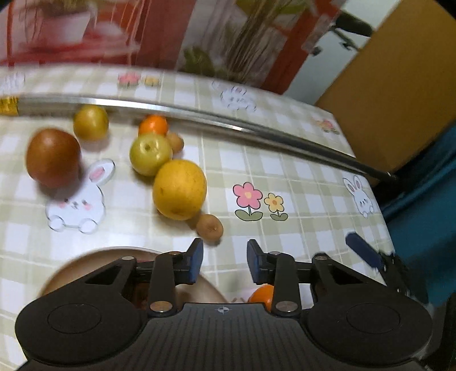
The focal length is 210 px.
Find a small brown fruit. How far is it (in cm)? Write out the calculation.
Pixel: (210, 227)
Edges: (198, 220), (221, 237)
Apparent span = √((221 - 198)² + (237 - 220)²) = 29 px
Physical span ≈ 2.9 cm
Distance = focal length × physical span / apparent span = 210 × 2.9 / 29 = 21.0 cm
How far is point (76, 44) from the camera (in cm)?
34.8
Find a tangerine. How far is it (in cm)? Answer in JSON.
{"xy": [153, 124], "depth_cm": 23.3}
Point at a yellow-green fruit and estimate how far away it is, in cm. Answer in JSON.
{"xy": [91, 122], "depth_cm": 19.7}
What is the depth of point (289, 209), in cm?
28.6
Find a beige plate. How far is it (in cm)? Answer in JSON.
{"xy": [85, 262], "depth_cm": 14.6}
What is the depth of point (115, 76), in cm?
29.8
